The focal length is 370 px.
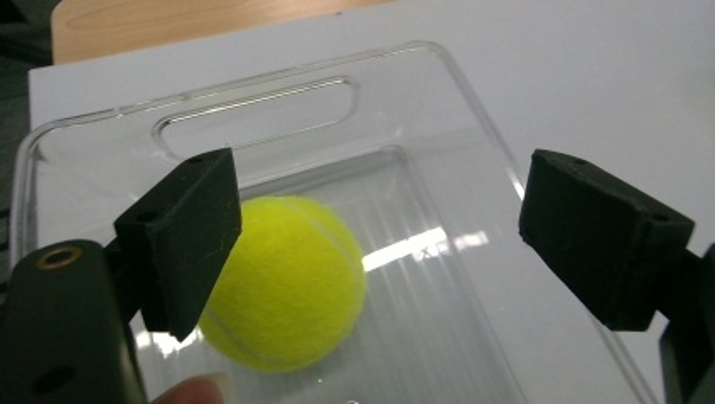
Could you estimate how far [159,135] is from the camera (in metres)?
0.145

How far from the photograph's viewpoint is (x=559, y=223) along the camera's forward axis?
0.088m

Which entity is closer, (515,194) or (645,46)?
(515,194)

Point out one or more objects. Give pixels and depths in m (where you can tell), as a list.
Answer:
- clear tray (471, 108)
- tennis ball (282, 281): 0.119 m

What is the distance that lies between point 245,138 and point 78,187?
9.3 cm

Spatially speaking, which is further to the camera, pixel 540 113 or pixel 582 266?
pixel 540 113

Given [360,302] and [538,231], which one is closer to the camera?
[538,231]

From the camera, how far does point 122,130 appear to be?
13.7 centimetres

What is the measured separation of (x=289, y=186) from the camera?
7.91 inches

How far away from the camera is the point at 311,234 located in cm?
12.7

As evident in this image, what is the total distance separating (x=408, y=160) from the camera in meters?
0.214

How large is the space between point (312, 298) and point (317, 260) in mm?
13

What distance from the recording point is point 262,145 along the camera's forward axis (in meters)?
0.212

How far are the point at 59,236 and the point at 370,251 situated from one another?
0.524 ft

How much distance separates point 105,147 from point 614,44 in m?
0.329

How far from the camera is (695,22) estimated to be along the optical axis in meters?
0.282

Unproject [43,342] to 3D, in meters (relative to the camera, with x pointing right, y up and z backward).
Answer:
(-0.044, -0.020, -0.051)

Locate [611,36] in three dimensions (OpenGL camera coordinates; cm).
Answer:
(18.9, 12.4, -27.1)
